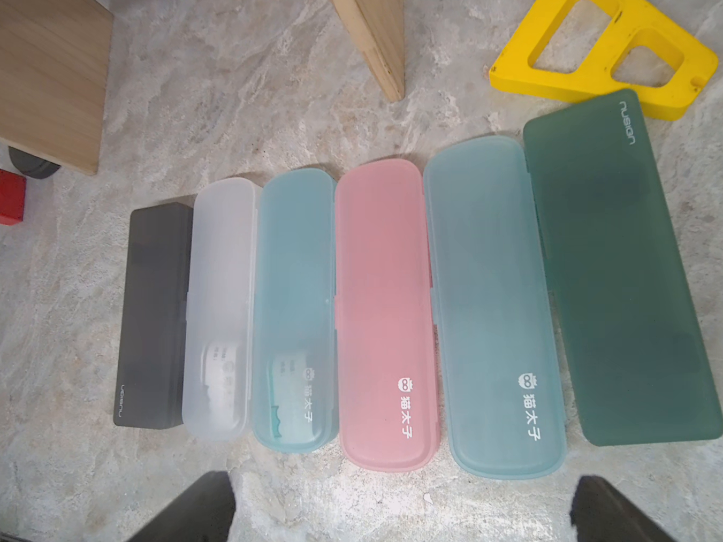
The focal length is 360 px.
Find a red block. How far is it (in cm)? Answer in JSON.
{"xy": [3, 202], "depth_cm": 45.7}
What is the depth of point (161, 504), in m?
0.34
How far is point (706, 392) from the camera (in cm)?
19.5
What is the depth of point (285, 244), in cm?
30.7
